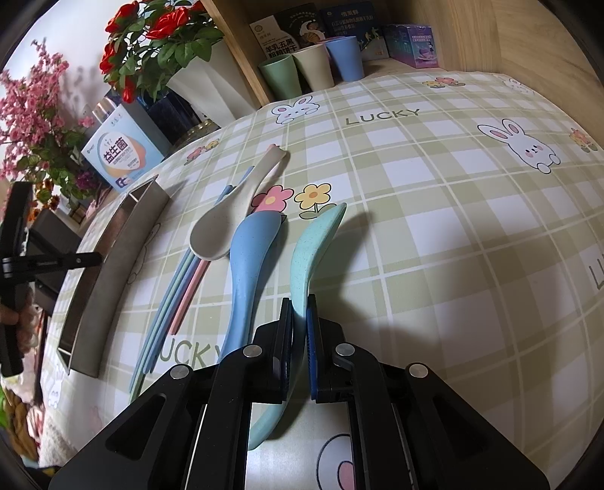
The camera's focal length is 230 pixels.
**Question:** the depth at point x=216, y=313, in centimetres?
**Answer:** approximately 15.2 centimetres

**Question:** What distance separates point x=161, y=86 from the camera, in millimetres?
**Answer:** approximately 320 millimetres

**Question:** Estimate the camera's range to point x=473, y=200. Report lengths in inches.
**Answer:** approximately 4.9 inches

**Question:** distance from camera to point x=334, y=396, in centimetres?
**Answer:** approximately 6.3 centimetres

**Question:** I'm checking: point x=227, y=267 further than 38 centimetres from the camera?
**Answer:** no

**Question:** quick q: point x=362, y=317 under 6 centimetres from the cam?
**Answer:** no

